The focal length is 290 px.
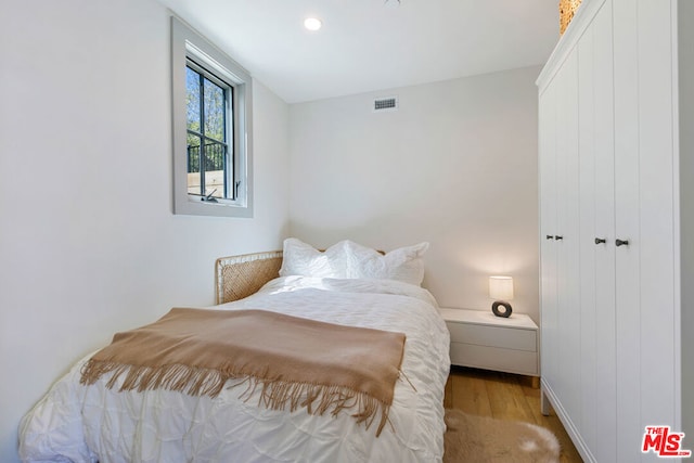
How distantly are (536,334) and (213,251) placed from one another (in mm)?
2569

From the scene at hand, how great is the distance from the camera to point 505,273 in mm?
2590

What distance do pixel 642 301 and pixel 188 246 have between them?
2314 mm

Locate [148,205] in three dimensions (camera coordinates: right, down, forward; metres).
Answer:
(-1.20, -0.16, 1.73)

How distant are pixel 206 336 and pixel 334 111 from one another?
8.68ft

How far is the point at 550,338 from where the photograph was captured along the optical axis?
1720mm

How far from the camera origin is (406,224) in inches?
114

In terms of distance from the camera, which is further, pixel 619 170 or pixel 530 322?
pixel 530 322

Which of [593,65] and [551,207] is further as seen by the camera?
[551,207]

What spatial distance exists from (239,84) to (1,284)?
7.09 feet

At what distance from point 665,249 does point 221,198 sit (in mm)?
2567

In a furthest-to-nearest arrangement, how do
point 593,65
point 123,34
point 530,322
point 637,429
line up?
point 530,322
point 123,34
point 593,65
point 637,429

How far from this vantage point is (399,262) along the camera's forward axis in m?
2.49

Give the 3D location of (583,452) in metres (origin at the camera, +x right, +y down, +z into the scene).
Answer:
(1.02, 0.95, 1.23)

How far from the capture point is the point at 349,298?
205cm

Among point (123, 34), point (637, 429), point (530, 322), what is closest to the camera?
point (637, 429)

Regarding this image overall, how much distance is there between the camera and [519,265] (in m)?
2.55

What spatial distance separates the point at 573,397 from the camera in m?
1.36

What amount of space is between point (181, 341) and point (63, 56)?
4.72 feet

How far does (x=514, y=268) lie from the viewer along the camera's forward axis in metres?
2.57

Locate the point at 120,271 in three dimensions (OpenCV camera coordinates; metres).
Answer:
(-1.25, 0.22, 1.58)

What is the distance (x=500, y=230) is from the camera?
8.55 ft

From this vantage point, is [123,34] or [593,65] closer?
[593,65]
